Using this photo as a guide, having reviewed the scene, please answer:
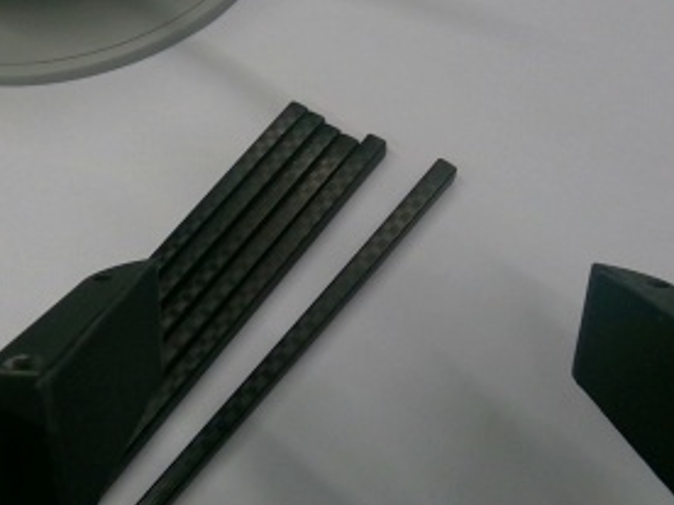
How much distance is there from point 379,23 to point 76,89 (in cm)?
10.3

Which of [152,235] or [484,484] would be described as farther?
[152,235]

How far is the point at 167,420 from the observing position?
0.394 feet

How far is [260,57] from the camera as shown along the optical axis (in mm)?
175

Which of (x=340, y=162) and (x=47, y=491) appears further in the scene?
(x=340, y=162)

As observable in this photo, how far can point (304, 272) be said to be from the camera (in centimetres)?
13.7

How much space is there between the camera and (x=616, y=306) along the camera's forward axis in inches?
3.25

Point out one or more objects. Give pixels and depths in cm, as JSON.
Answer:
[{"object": "lone stick", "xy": [289, 347], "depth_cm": 12.6}]

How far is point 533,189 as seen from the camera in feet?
0.48

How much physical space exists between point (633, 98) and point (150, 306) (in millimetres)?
153

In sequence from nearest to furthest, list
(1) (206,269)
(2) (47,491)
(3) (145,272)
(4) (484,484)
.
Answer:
(2) (47,491) → (3) (145,272) → (4) (484,484) → (1) (206,269)

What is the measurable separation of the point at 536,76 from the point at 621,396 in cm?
11.6

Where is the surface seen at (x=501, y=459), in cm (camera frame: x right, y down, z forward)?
(3.5, 4.5, 11.5)

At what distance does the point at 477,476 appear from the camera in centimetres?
11.4

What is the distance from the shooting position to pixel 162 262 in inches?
5.30

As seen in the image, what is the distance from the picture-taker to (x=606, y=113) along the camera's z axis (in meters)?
0.16

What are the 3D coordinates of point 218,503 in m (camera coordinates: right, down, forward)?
(-0.025, 0.054, 0.112)

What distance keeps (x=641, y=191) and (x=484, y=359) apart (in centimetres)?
6.7
